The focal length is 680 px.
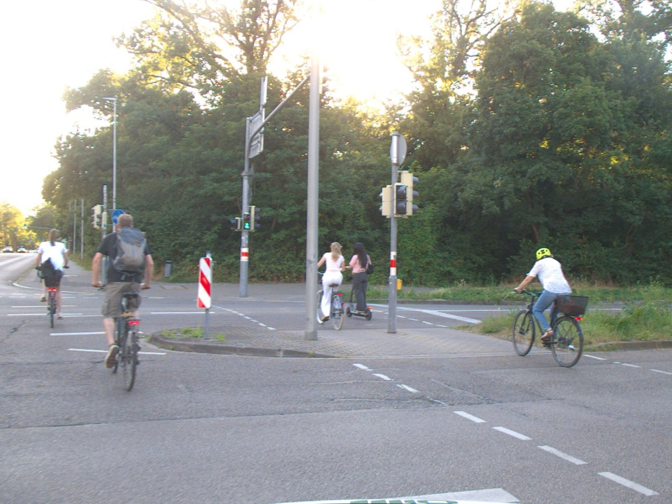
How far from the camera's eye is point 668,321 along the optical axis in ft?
43.5

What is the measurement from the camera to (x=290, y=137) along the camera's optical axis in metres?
32.3

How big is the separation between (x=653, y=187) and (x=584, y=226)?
11.7 ft

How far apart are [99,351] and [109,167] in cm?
3026

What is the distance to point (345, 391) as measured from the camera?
25.2 ft

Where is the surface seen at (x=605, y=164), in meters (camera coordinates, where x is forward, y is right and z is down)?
(28.88, 11.67, -3.64)

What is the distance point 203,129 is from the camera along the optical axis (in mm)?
29472

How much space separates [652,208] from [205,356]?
89.3ft

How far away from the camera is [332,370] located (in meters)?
8.91

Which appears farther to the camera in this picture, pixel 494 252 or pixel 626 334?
pixel 494 252

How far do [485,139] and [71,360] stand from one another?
23677mm

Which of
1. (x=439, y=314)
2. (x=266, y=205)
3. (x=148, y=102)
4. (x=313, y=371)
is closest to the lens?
(x=313, y=371)

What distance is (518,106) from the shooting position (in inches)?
1099

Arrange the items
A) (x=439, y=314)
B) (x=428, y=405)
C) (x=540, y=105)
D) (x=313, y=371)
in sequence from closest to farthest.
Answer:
1. (x=428, y=405)
2. (x=313, y=371)
3. (x=439, y=314)
4. (x=540, y=105)

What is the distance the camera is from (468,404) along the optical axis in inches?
283

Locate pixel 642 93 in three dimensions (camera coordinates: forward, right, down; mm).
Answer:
(30861, 14249, -7003)

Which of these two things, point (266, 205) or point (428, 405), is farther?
point (266, 205)

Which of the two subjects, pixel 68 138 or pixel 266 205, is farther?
pixel 68 138

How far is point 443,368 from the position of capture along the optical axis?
932 cm

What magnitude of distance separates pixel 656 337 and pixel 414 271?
1858 cm

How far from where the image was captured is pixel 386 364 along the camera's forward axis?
945 cm

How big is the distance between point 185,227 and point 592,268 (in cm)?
1988

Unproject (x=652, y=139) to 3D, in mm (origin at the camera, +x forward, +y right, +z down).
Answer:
(32175, 15310, -5201)
